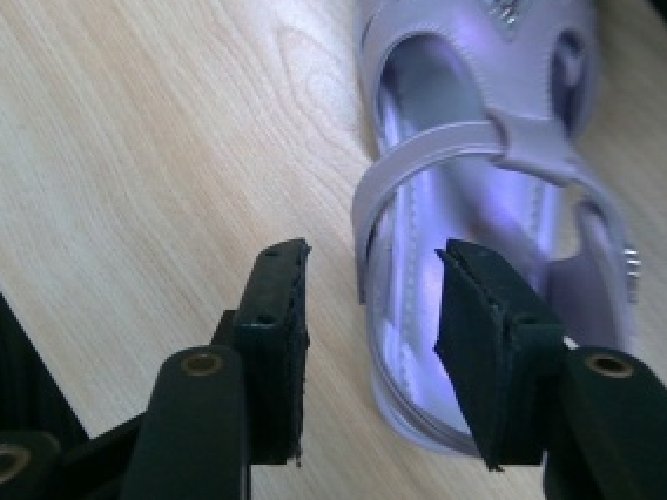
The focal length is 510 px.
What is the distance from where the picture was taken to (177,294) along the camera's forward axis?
6.97 inches

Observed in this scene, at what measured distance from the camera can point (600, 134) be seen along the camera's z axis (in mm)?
173

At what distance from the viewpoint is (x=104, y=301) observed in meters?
0.18

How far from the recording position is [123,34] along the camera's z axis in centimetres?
18.4

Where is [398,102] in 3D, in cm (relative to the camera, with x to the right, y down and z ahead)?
(2.0, -4.6, 15.8)

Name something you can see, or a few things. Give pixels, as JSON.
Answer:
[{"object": "sandal", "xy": [492, 144]}]

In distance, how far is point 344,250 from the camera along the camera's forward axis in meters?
0.17

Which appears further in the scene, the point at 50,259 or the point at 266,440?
the point at 50,259

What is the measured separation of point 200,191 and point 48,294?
2.57 inches

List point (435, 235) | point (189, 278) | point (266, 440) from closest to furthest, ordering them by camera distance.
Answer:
point (266, 440)
point (435, 235)
point (189, 278)

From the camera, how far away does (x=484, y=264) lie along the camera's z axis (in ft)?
0.30

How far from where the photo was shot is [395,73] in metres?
0.15

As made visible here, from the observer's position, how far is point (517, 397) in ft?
0.24

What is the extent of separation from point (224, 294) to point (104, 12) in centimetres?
11.2

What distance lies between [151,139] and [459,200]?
10.9 centimetres

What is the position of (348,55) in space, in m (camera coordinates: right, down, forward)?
(0.005, -0.069, 0.180)

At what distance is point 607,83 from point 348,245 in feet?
0.34
